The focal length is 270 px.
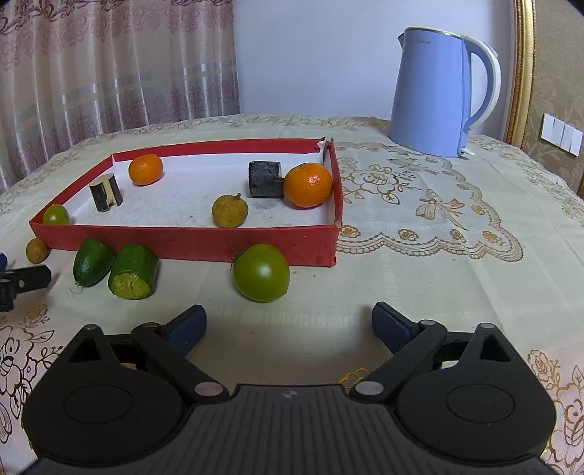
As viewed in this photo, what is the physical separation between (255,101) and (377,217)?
1.228 metres

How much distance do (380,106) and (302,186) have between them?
0.968 meters

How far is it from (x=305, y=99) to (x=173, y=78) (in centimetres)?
60.2

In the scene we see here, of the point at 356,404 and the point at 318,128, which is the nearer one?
the point at 356,404

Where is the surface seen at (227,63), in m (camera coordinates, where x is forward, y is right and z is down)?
(1.144, -0.308, -0.909)

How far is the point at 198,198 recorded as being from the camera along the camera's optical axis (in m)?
0.277

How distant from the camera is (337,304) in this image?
16.7cm

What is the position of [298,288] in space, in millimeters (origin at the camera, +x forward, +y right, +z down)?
(180, 6, 30)

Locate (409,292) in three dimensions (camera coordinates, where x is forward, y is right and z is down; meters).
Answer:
(0.173, 0.083, 0.034)

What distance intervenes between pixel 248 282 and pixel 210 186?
17.7cm

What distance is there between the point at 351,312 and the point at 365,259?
5.3cm

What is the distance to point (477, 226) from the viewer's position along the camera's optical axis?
236 mm

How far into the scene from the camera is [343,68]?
948 mm

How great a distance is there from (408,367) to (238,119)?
635 mm

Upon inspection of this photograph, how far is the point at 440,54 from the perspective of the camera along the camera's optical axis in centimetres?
31.9

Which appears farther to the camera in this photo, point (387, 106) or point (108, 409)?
point (387, 106)

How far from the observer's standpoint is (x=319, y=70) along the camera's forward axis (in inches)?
39.38

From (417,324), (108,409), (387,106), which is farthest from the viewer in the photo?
(387,106)

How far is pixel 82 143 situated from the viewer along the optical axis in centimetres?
60.3

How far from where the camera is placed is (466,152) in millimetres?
403

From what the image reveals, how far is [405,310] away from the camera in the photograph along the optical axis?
0.528ft

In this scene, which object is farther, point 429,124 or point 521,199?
point 429,124

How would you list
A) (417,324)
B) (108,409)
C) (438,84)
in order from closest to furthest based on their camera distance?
(108,409)
(417,324)
(438,84)
